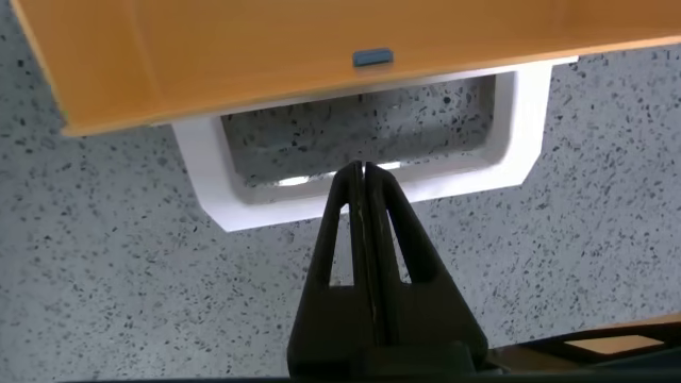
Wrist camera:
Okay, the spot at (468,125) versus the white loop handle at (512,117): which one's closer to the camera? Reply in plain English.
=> The white loop handle at (512,117), by the look of it.
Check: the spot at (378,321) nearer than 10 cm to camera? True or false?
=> True
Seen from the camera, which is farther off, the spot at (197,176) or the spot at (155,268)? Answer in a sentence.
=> The spot at (155,268) is deeper.
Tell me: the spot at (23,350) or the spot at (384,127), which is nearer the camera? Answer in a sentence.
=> The spot at (384,127) is nearer the lens.
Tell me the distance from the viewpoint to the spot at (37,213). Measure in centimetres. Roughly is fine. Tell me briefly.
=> Looks like 17 cm.
